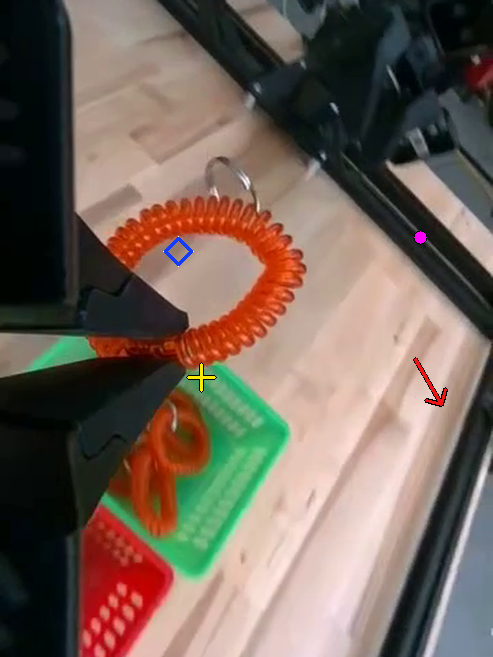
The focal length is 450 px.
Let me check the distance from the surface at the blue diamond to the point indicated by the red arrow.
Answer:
About 31.2 centimetres.
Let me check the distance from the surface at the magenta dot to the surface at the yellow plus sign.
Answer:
Close to 36.4 centimetres.
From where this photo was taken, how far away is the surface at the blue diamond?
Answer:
Close to 39.3 centimetres.
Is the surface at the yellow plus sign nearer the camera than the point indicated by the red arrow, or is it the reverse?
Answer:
The surface at the yellow plus sign is in front.
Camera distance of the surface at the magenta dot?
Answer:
54.4 centimetres.
